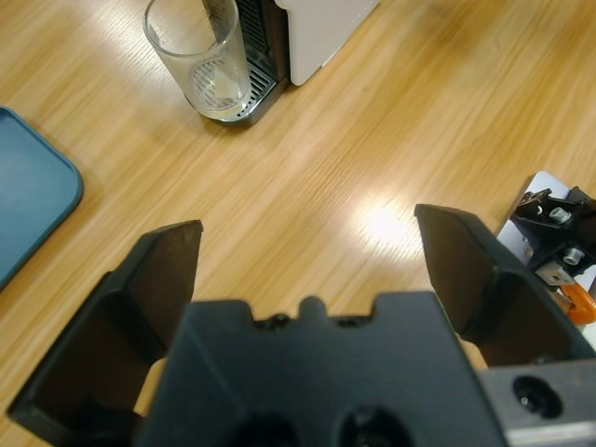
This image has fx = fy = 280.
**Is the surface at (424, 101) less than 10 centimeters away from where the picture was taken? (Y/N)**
N.

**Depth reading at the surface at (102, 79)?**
Somewhere near 31.5 centimeters.

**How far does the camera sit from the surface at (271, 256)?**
28.9 centimeters or so.

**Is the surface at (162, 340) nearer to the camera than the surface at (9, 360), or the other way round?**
That would be the surface at (162, 340).

